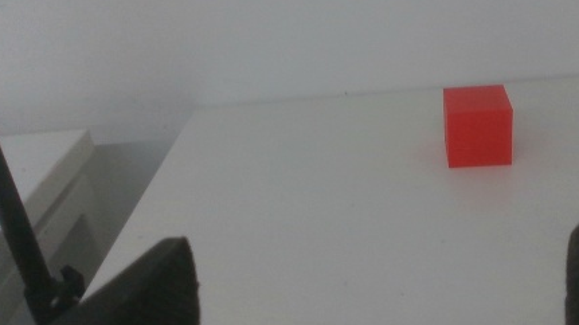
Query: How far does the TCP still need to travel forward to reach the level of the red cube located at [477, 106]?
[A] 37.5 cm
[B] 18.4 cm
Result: A
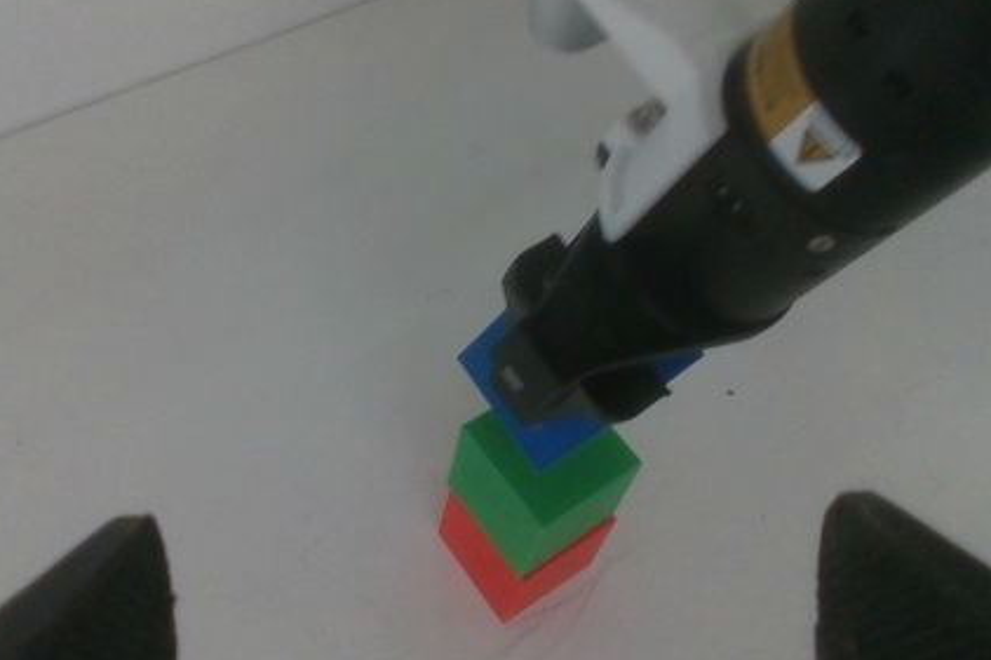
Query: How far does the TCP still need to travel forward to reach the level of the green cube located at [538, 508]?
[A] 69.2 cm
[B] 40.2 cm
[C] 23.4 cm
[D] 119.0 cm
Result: C
